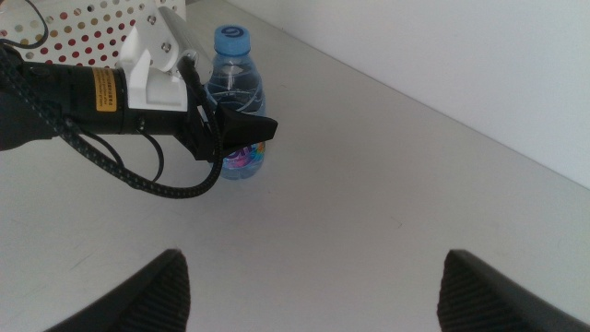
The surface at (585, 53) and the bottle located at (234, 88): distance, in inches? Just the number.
14.6
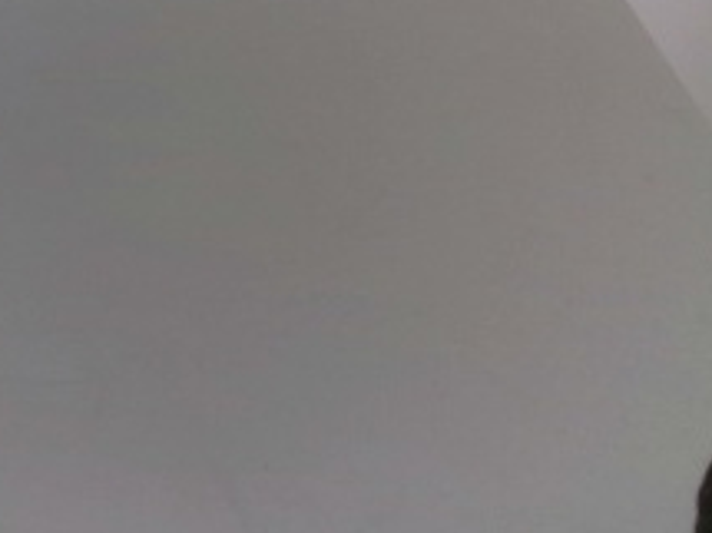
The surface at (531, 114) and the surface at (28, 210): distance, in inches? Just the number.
6.7
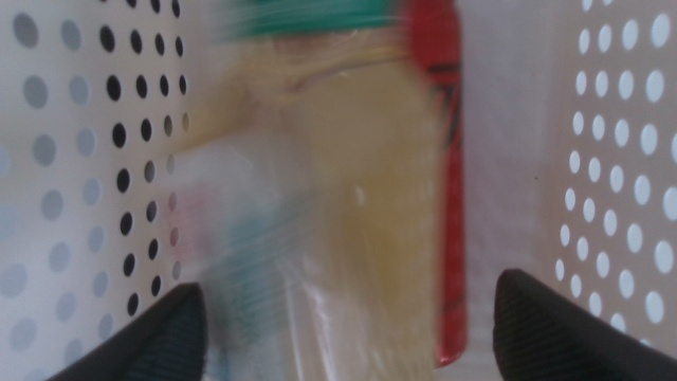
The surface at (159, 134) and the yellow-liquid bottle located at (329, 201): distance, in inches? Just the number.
3.1
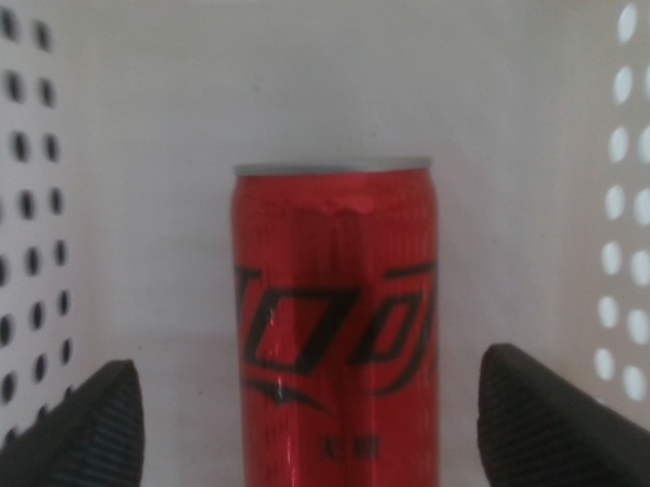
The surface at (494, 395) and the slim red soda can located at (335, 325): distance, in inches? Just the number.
1.9
